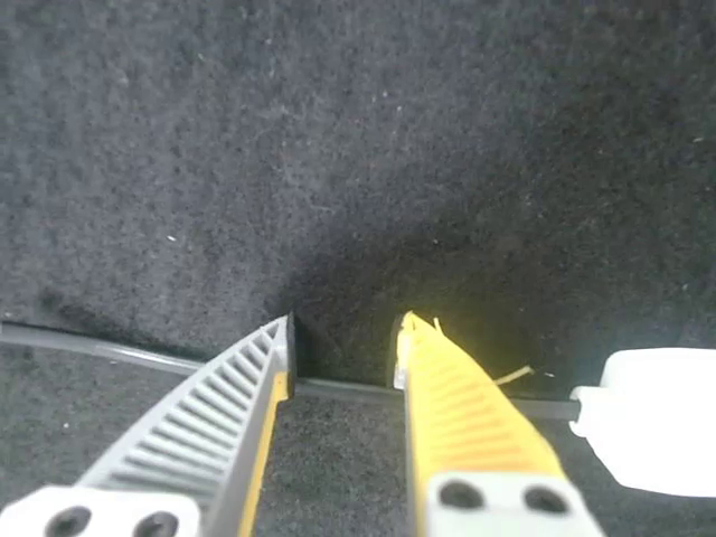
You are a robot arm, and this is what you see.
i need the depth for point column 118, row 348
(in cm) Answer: Roughly 11.8cm.
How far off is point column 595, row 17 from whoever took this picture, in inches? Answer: 3.8in from the camera.
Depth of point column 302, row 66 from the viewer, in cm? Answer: Close to 9.8cm.
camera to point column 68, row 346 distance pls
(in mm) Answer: Estimated at 118mm.
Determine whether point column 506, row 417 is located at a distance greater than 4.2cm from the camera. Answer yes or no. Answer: Yes
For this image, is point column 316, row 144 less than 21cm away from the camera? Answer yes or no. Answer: Yes
